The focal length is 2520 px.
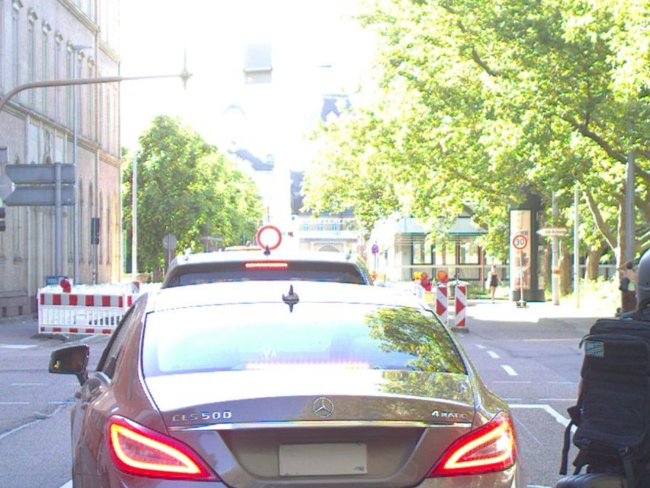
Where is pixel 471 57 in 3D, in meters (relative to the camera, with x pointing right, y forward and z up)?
(4.43, 76.08, 5.58)

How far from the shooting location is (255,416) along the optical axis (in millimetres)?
9686

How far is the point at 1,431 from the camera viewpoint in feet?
77.6

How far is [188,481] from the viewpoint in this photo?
380 inches

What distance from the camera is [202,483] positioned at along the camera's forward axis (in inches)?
380

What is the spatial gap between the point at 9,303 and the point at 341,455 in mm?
53556

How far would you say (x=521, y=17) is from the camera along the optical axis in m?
71.0

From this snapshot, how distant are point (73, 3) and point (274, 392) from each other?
67581 millimetres

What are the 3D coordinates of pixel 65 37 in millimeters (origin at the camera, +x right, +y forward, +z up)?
(-7722, 75070, 6113)

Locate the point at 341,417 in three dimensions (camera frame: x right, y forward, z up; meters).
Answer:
(0.06, 9.74, -0.67)

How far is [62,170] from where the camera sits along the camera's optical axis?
64890mm

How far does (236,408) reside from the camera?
9.71 metres

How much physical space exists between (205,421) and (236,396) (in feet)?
0.53

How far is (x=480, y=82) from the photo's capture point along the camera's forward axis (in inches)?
3041

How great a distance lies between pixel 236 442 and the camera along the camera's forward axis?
32.0ft

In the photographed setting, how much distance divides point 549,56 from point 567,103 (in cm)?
181
